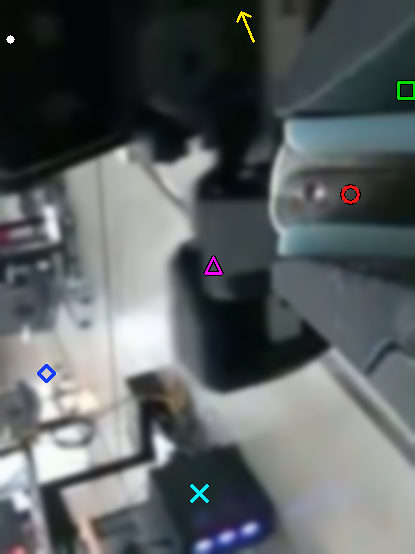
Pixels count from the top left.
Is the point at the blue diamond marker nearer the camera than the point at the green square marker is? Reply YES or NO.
NO
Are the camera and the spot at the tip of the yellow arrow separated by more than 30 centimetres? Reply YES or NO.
NO
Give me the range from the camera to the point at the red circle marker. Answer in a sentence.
By my estimate, the point at the red circle marker is 9.6 centimetres from the camera.
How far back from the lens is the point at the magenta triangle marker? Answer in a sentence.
From the viewpoint of this photo, the point at the magenta triangle marker is 18.8 centimetres away.
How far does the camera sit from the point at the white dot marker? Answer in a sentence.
In this image, the depth of the point at the white dot marker is roughly 16.0 centimetres.
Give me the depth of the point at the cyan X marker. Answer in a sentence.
The photo places the point at the cyan X marker at a depth of 304.8 centimetres.
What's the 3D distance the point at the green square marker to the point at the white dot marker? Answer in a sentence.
The straight-line distance between the point at the green square marker and the point at the white dot marker is 10.3 centimetres.
